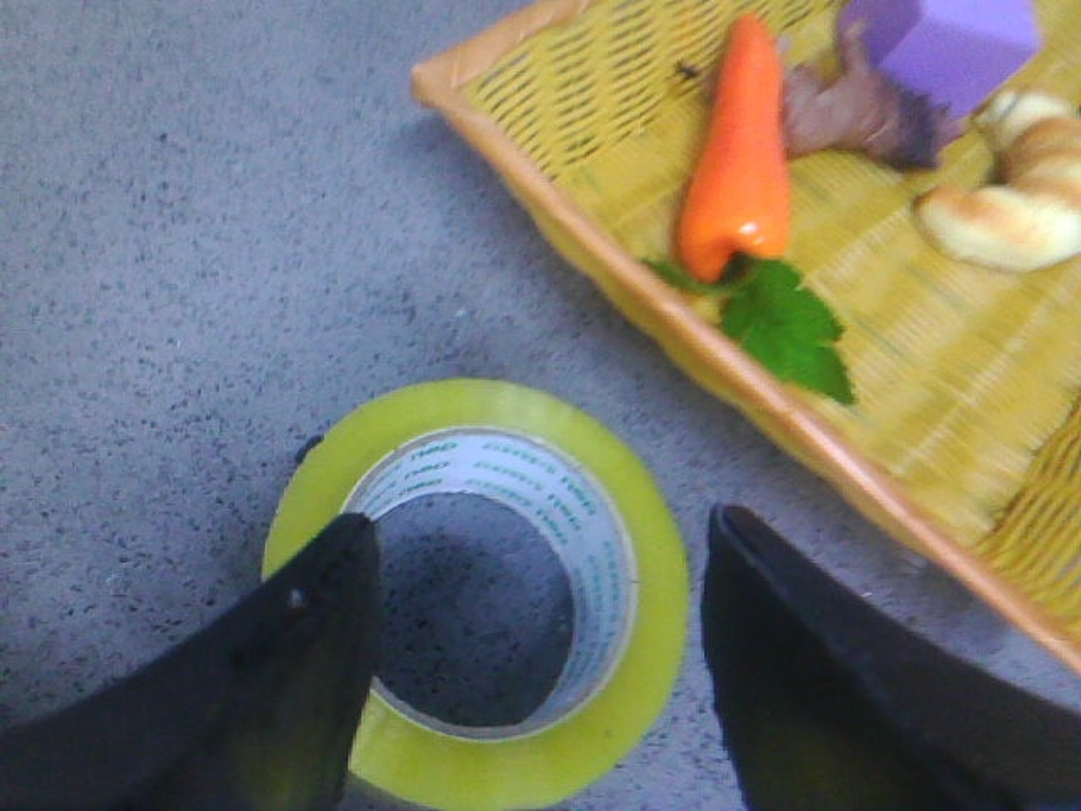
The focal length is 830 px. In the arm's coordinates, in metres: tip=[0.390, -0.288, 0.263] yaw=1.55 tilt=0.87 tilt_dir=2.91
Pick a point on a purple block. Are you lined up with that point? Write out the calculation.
Purple block: at (936, 44)
Spot straight below the gripper: (420, 695)
Gap right in the image ≈ 0.202 m
Gap up in the image ≈ 0.279 m
Image right, in the arm's axes = (cos(yaw), sin(yaw)) = (cos(1.55), sin(1.55)) = (0.021, 1.000)
Image up, in the arm's axes = (-sin(yaw), cos(yaw)) = (-1.000, 0.021)
Move = gap right · image right + gap up · image up = 0.202 · (0.021, 1.000) + 0.279 · (-1.000, 0.021) = (-0.275, 0.208) m
Target = tip + move = (0.390, -0.288) + (-0.275, 0.208) = (0.115, -0.080) m
Length of the move = √((-0.275)² + 0.208²) = 0.345 m
Lined up (within 0.02 m)? 0.345 ≥ 0.02, so no
